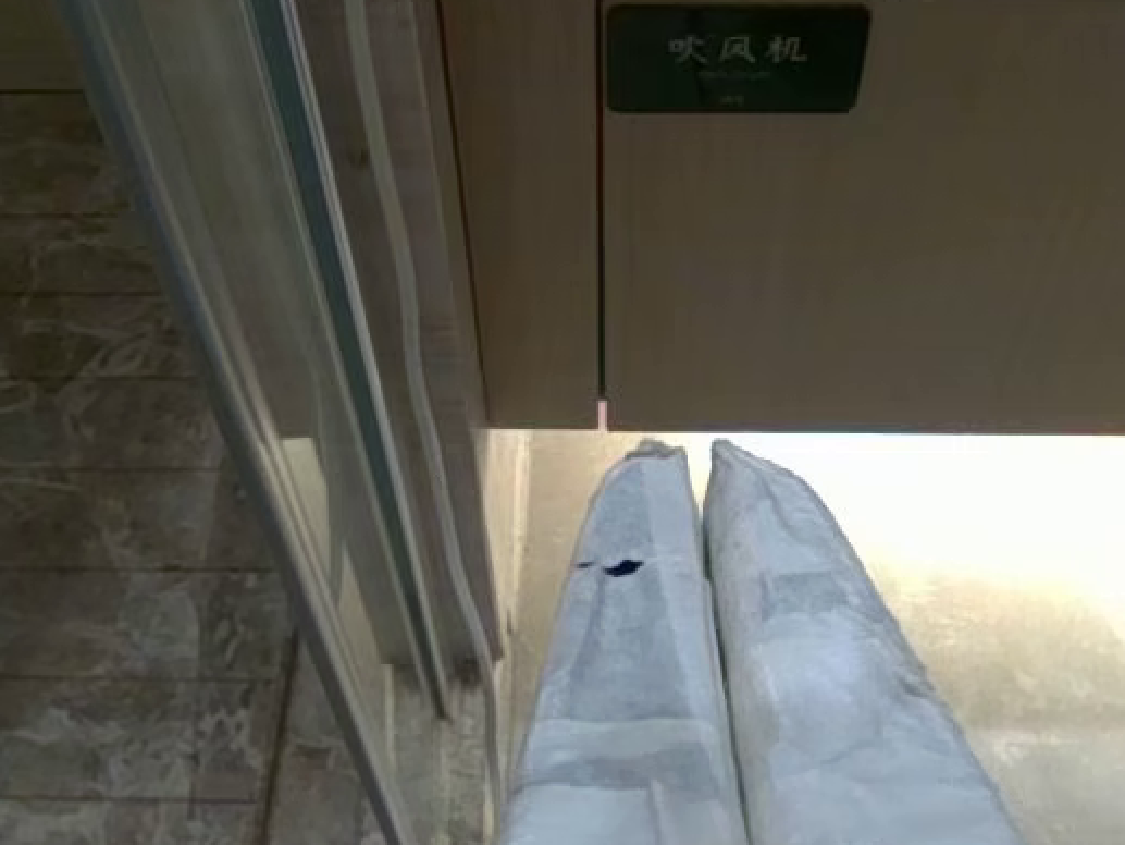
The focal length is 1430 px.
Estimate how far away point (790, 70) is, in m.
0.517
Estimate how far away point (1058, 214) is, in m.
0.575
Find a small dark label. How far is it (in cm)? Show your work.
Location: (701, 55)
Opposite edges: (606, 58), (862, 58)
Apparent size = 862 − 606 = 256 px
Real size ≈ 9.3 cm
Distance = focal length × real size / apparent size = 1430 × 9.3 / 256 = 51.9 cm
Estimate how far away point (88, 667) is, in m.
0.822
